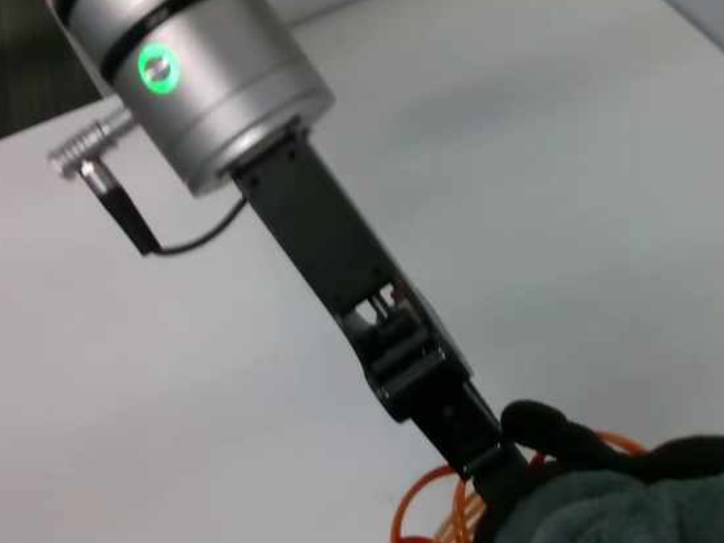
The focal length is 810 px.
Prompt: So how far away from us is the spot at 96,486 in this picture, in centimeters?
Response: 40.9

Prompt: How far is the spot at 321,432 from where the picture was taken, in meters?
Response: 0.401

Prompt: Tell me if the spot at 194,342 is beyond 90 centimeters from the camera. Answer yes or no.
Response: No

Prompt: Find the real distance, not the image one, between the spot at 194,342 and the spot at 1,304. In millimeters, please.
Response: 122

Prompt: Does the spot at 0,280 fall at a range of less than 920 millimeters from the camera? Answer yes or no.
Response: Yes

